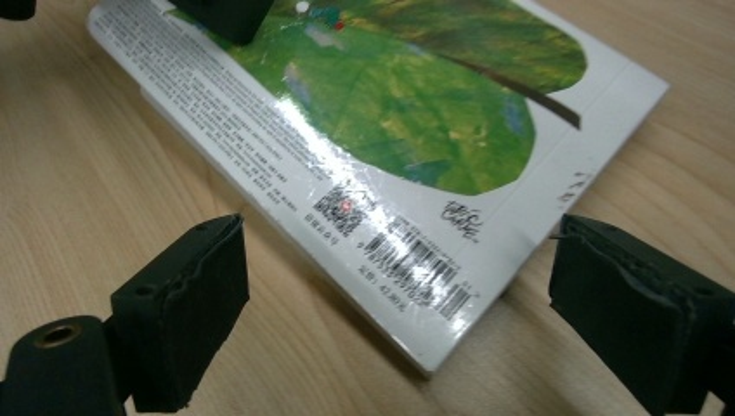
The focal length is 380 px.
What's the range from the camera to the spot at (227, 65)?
about 6.6 inches
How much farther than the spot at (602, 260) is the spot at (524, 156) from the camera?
about 2.4 inches
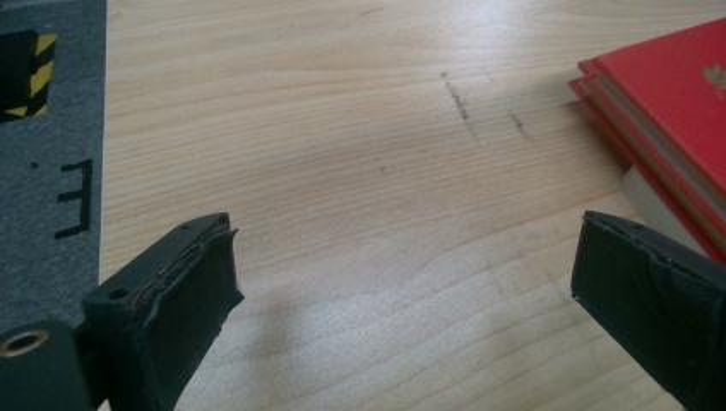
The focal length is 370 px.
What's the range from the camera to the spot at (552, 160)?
about 5.9 inches
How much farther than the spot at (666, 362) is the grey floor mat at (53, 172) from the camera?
about 30.7 inches
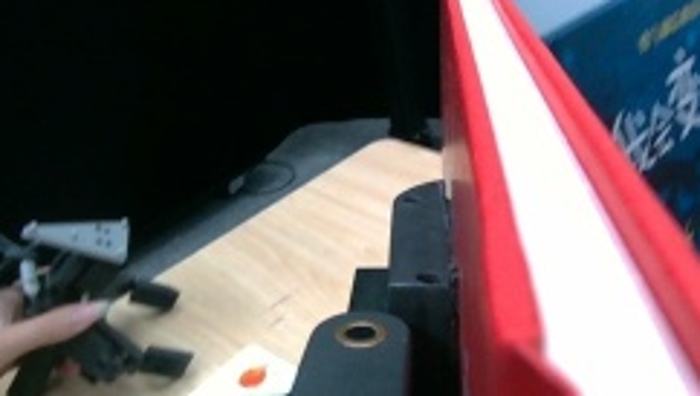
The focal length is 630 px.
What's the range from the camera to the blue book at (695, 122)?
about 11.3 inches
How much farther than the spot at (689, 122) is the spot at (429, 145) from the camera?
about 62.8 inches
